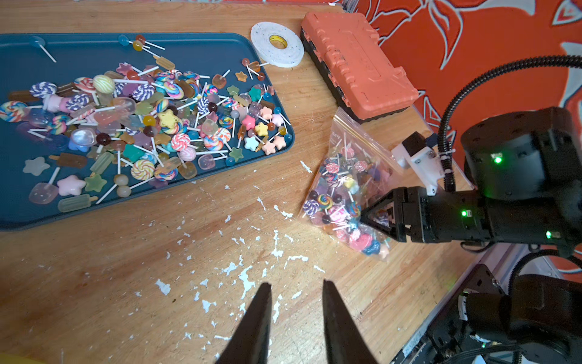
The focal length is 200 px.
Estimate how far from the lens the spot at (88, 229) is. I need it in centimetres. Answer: 24 centimetres
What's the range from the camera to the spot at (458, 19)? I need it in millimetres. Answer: 478 millimetres
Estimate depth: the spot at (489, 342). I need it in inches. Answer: 13 inches
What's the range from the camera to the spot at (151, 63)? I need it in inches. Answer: 13 inches
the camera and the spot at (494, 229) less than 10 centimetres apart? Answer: no
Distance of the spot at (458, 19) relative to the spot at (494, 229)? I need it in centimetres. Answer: 50 centimetres
